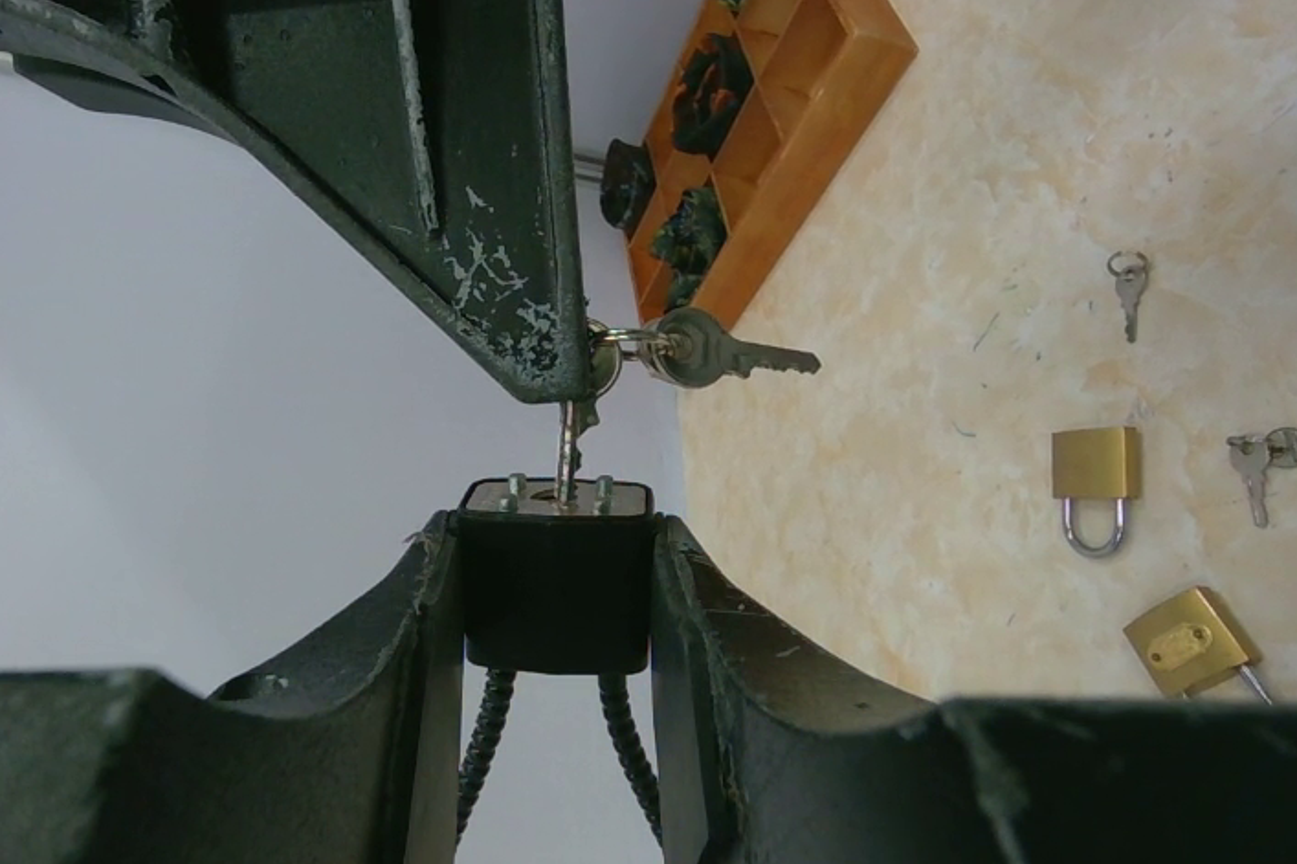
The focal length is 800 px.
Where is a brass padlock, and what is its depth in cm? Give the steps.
Location: (1097, 463)
Edges: (1096, 430), (1100, 556)
Apparent size = sqrt((1100 - 1096)^2 + (556 - 430)^2) = 126 px
True size: about 5.7 cm
Depth = focal length * true size / apparent size = 800 * 5.7 / 126 = 36.2 cm
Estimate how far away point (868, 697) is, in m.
0.07
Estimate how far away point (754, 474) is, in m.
0.65
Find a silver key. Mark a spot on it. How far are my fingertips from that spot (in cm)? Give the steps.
Where the fingertips would meet: pixel (563, 537), depth: about 14.9 cm
Silver key: pixel (1125, 265), depth: about 35.4 cm
Forward = object depth - fingertip depth = 35.4 - 14.9 = 20.5 cm
Right of the fingertips: about 25.4 cm
Down from the fingertips: about -9.6 cm
Total distance = sqrt(forward^2 + right^2 + down^2) = sqrt(20.5^2 + 25.4^2 + (-9.6)^2) = 34.0 cm
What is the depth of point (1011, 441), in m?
0.41
